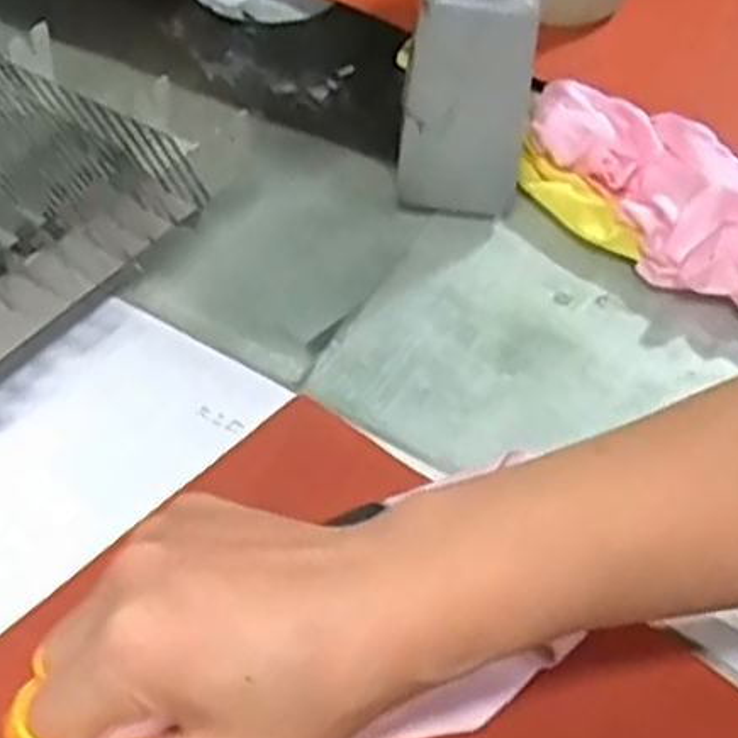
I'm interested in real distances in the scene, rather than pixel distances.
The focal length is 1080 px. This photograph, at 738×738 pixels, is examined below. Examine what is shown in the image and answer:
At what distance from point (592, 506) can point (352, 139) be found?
0.310 meters

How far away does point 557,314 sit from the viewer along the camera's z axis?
18.11 inches

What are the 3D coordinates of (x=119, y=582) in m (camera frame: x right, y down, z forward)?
(-0.060, 0.051, 0.262)

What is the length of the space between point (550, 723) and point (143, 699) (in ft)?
0.410

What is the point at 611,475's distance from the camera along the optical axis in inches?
11.25

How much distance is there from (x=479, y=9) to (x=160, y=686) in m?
0.291

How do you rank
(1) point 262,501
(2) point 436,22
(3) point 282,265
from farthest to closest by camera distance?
(3) point 282,265 > (2) point 436,22 > (1) point 262,501

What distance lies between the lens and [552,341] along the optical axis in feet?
1.471

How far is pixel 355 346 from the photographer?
1.439 ft

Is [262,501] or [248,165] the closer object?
[262,501]

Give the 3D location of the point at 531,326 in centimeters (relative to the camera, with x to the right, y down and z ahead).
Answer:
(6.9, -1.8, 45.6)

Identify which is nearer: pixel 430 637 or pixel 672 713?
pixel 430 637

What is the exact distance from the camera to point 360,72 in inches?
22.47

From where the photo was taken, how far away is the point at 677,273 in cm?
46.4

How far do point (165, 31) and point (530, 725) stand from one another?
0.428 meters

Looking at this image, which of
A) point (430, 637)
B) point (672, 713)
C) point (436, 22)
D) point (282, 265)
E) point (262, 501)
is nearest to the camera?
point (430, 637)

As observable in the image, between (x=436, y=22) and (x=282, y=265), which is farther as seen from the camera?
(x=282, y=265)

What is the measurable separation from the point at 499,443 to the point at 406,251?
11.4 cm

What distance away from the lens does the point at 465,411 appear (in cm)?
42.2

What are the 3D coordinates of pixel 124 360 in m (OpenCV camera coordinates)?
(-0.093, -0.003, 0.416)

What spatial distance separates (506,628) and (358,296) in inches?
8.46

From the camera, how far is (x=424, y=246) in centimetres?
48.5

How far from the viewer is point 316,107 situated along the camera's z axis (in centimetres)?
55.2
